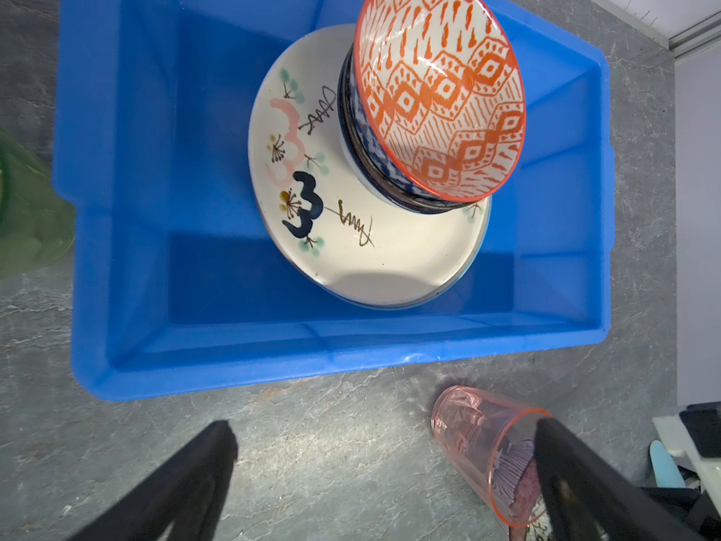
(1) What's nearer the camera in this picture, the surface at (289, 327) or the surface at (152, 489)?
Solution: The surface at (152, 489)
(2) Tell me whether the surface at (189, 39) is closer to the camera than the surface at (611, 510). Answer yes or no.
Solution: No
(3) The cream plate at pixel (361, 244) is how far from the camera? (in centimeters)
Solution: Roughly 24.0 cm
